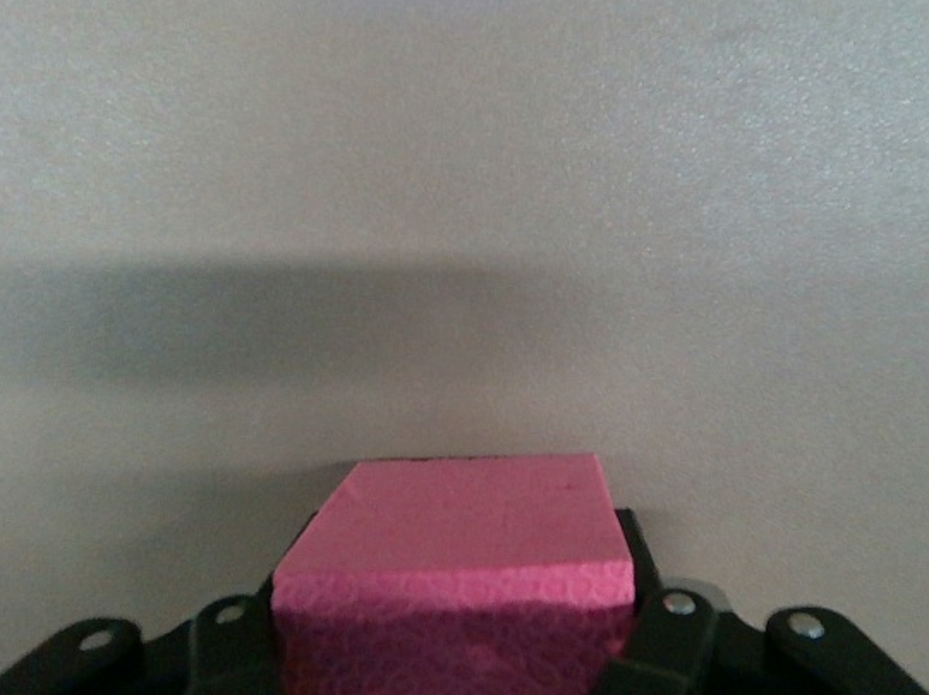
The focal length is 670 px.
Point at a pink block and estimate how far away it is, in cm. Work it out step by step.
Location: (450, 580)
Opposite edges: (273, 578), (632, 578)
Size in the image = 632 - 273 = 359 px
True size ~ 5.8 cm
Distance = focal length * true size / size in the image = 670 * 5.8 / 359 = 10.8 cm
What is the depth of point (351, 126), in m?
0.160
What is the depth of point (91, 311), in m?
0.168
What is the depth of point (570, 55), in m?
0.155
